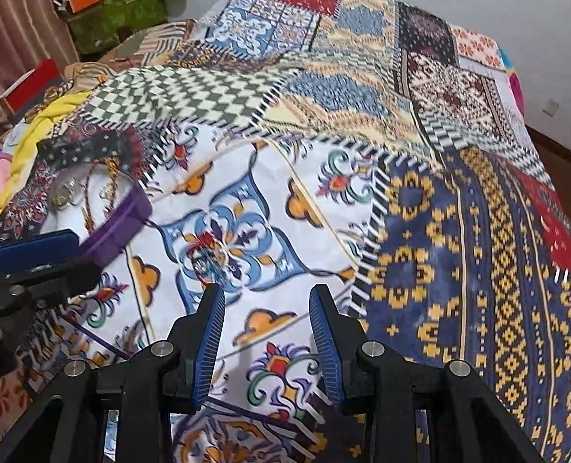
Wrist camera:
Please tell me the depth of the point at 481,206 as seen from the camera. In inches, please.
6.9 in
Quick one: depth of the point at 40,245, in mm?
122 mm
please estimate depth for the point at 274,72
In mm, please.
339 mm
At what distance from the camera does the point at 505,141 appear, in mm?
363 mm
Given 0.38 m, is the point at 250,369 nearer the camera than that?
yes
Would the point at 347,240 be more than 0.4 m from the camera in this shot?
no
